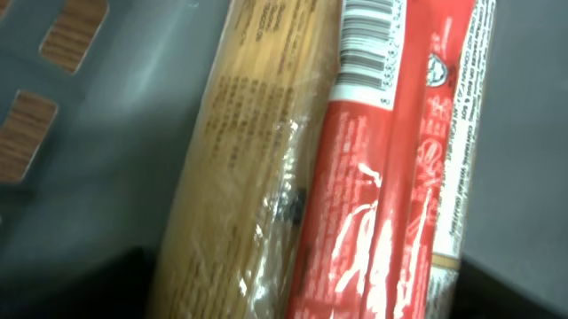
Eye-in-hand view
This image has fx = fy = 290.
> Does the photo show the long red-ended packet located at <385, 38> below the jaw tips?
no
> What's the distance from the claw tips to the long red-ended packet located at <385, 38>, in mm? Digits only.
72
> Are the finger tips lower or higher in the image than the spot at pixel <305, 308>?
higher
